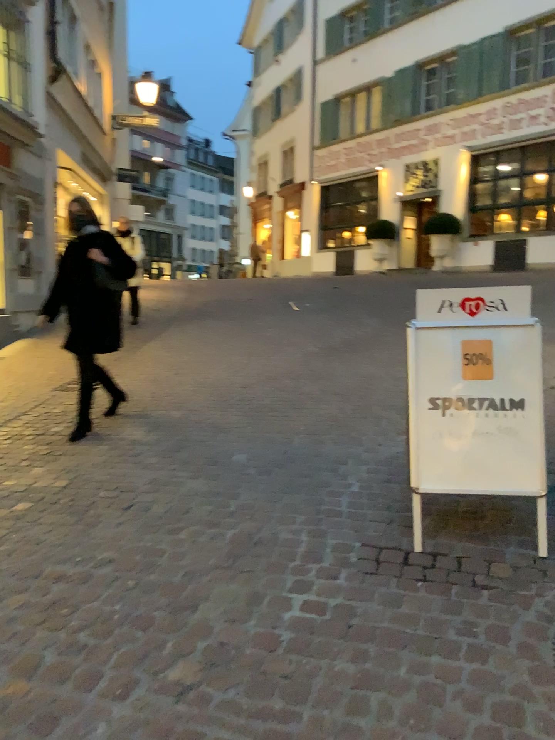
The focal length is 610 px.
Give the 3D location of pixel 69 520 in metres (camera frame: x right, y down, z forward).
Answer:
(-1.02, 0.78, 3.01)

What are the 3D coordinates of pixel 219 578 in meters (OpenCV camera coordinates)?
(-0.23, 0.86, 2.43)

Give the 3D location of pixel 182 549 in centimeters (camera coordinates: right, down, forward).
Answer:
(-41, 82, 267)

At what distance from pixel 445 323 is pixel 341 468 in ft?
3.83

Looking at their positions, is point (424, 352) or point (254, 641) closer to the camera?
point (254, 641)

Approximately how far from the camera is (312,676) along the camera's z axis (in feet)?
6.06

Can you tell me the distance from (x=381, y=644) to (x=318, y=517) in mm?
948

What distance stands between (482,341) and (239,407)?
2.51 meters

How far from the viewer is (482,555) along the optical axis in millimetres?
2500

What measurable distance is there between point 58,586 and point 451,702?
1.53 meters

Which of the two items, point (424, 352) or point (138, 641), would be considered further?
point (424, 352)

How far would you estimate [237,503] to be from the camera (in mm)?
3096

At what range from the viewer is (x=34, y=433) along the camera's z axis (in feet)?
14.8

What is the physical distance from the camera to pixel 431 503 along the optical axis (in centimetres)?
287

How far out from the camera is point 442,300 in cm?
269

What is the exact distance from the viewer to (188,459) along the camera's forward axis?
3.72m

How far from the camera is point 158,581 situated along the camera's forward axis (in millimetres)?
2424

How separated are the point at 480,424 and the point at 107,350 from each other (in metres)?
2.81

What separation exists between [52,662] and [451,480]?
64.9 inches

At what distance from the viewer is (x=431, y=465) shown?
2607 millimetres
